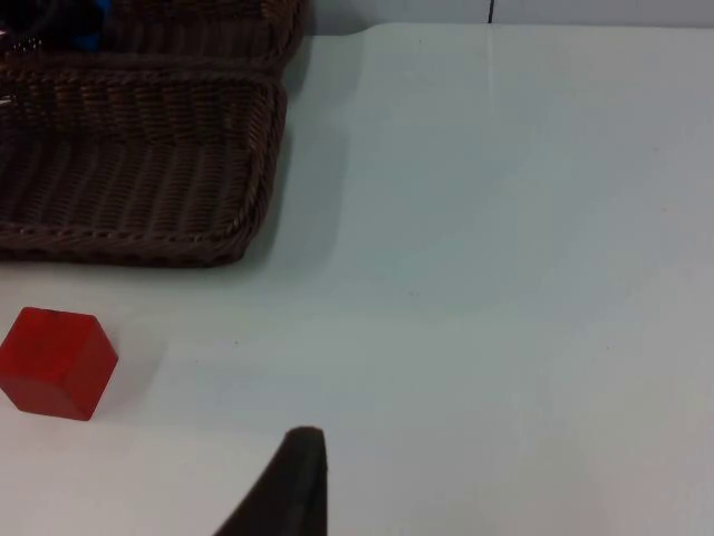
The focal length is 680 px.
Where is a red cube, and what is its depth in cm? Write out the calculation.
Pixel: (57, 362)
Edge pixels: (50, 416), (65, 312)
Apparent size = √((65 - 50)² + (416 - 312)²) = 105 px
Physical size ≈ 6.6 cm
Depth = focal length · physical size / apparent size = 680 · 6.6 / 105 = 42.7 cm
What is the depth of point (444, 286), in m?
0.492
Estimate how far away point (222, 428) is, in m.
0.425
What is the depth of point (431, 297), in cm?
48.6
